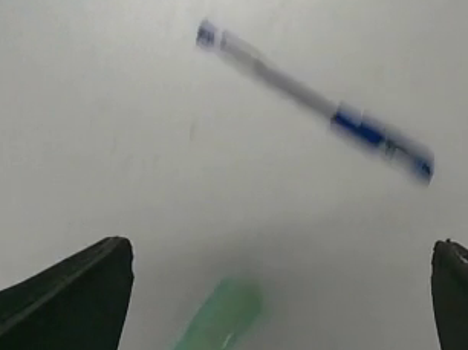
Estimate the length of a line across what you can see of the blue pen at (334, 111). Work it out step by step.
Real span ≈ 15.1 cm
Edges: (197, 32), (431, 168)
Span in the image = √((431 − 197)² + (168 − 32)²) = 271 px
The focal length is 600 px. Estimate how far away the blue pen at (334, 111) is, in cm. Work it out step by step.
Depth = focal length × real span ÷ span in the image = 600 × 15.1 ÷ 271 = 33.4 cm
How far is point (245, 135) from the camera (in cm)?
33.1
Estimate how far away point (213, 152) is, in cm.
33.1
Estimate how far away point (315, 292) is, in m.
0.348
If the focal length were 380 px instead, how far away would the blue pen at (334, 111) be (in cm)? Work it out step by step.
Depth = focal length × real span ÷ span in the image = 380 × 15.1 ÷ 271 = 21.2 cm
